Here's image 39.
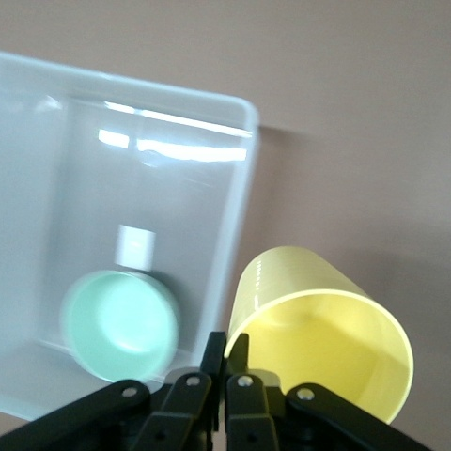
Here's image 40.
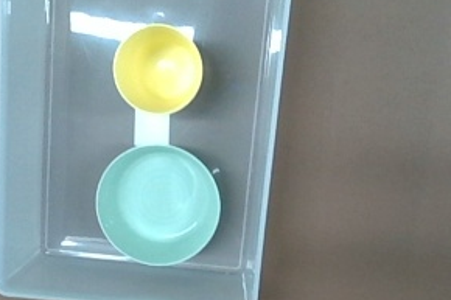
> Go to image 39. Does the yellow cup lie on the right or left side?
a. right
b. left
a
